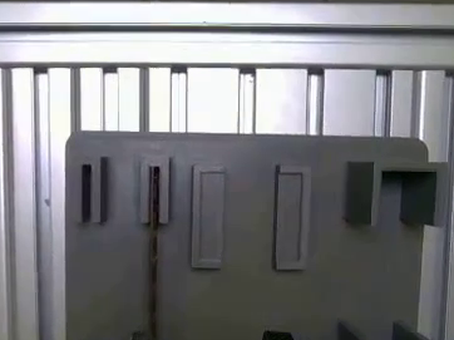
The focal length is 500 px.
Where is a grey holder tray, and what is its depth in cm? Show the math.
Location: (291, 233)
Edges: (67, 301), (417, 306)
Apparent span = sqrt((417 - 67)**2 + (306 - 301)**2) = 350 px
Physical span ~ 20.4 cm
Distance from the camera = focal length * physical span / apparent span = 500 * 20.4 / 350 = 29.1 cm
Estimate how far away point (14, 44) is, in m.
0.28
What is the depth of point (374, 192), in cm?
24.5
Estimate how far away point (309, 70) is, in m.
0.28
